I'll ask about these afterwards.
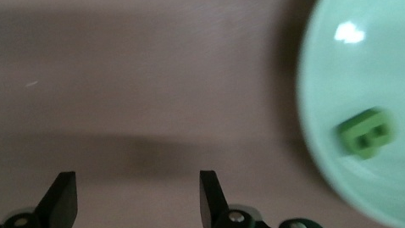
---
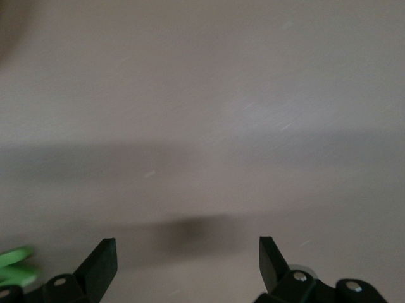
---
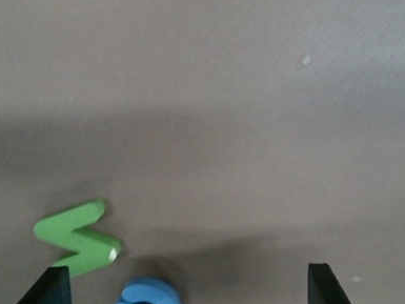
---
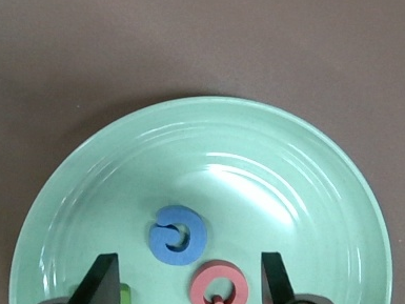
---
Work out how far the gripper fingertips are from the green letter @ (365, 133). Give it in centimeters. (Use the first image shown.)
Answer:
approx. 14.4 centimetres
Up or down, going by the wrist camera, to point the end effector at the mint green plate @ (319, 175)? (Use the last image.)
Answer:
up
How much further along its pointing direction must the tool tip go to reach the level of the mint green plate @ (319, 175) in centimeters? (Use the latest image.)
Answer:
approx. 5.9 centimetres
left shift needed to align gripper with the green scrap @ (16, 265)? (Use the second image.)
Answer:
yes
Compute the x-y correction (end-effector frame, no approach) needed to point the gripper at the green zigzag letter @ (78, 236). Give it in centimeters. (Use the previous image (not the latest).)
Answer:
5.1 centimetres to the left / 0.6 centimetres up
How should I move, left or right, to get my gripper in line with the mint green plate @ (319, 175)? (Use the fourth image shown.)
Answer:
right
